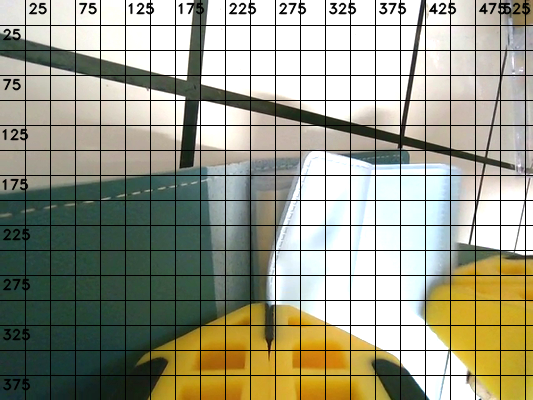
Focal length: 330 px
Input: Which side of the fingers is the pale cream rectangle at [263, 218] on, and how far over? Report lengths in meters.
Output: 0.002 to the left
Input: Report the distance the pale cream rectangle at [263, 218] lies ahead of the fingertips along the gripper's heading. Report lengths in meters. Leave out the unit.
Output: 0.010
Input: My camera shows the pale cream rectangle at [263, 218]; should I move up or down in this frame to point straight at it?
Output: up
